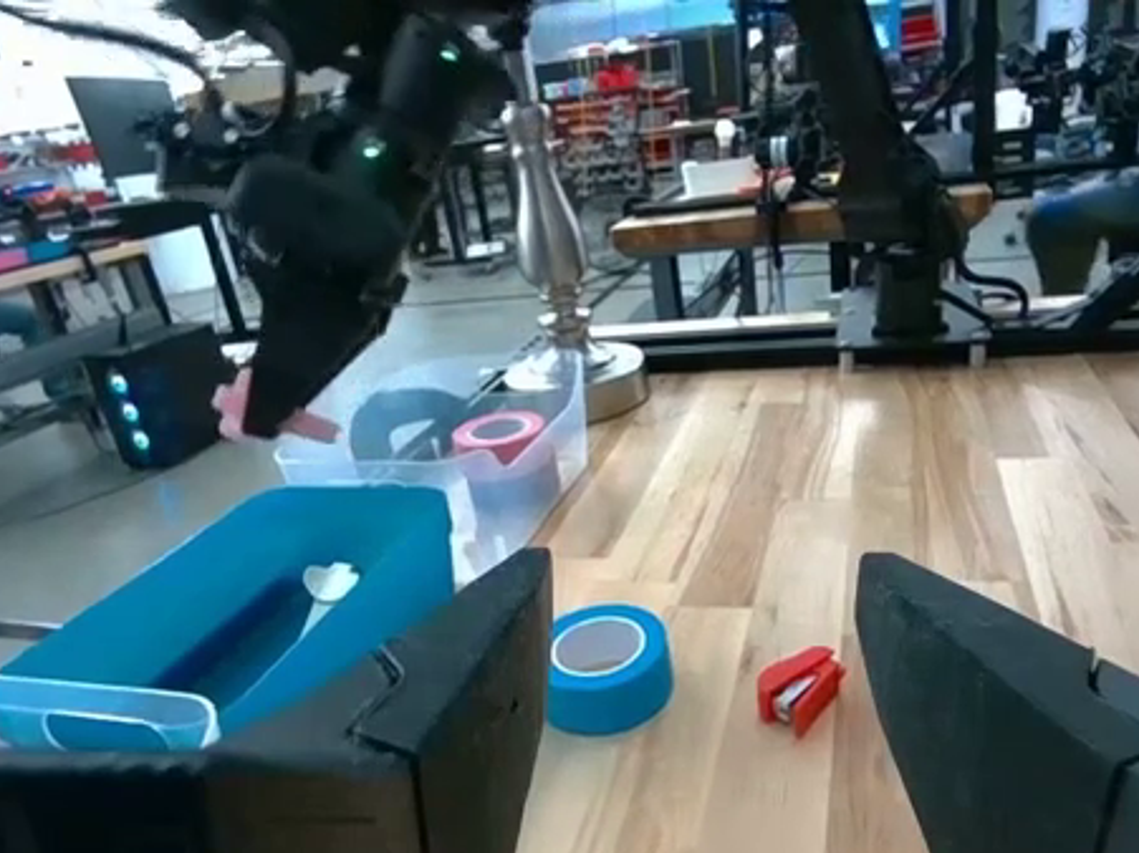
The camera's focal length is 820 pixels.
Operator: Relative position in the image: is the red stapler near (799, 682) right or left of the blue tape roll?
Robot: right
Operator: Would the red stapler be narrow enough for fingers opened to 1cm?
Robot: no
